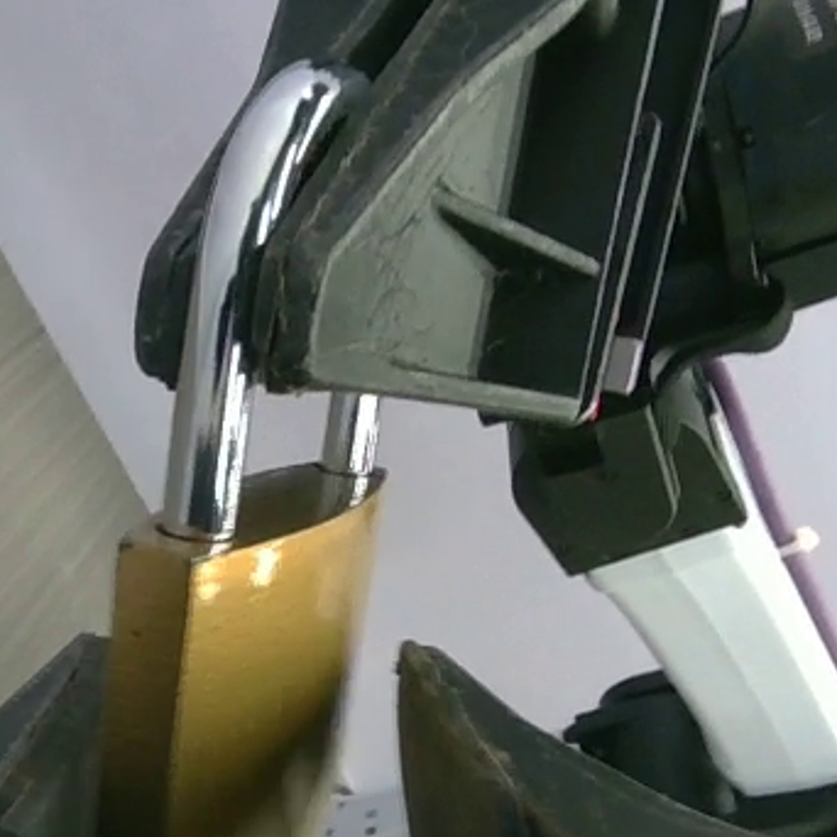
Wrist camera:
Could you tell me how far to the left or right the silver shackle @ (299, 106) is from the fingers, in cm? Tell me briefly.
About 0.5 cm to the right, I think.

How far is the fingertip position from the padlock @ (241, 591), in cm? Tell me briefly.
5.2 cm in a straight line.

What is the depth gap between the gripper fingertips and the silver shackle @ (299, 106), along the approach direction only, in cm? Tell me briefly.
That'd be 1.3 cm.

